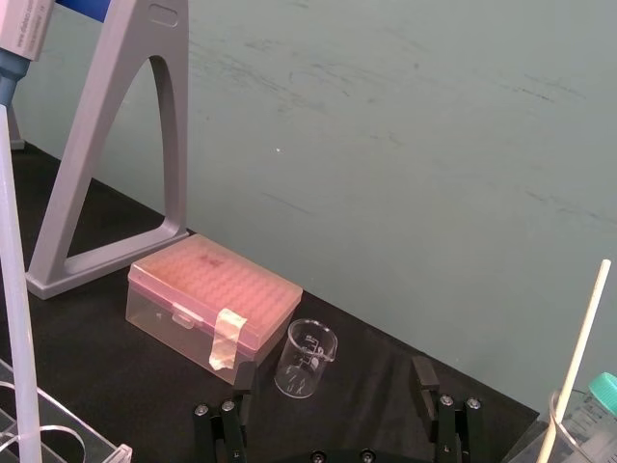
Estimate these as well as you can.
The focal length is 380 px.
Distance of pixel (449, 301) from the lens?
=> 0.659 m
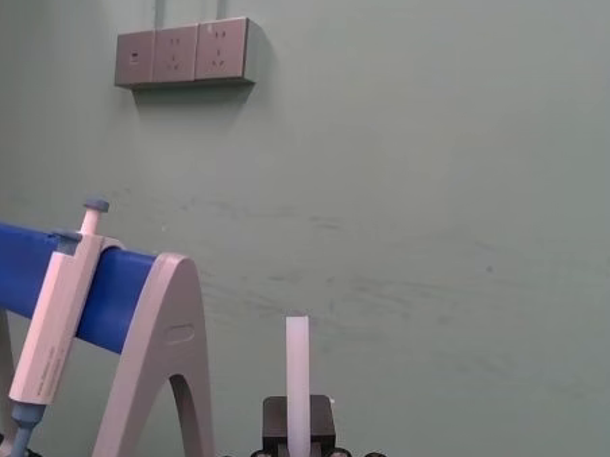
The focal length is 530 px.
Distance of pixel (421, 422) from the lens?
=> 0.664 m
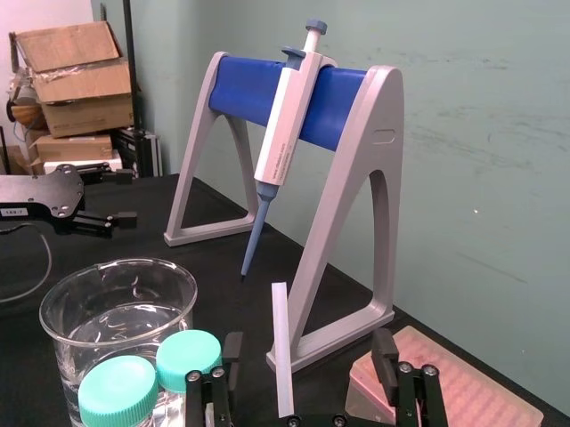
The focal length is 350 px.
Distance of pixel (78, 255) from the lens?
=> 0.487 m
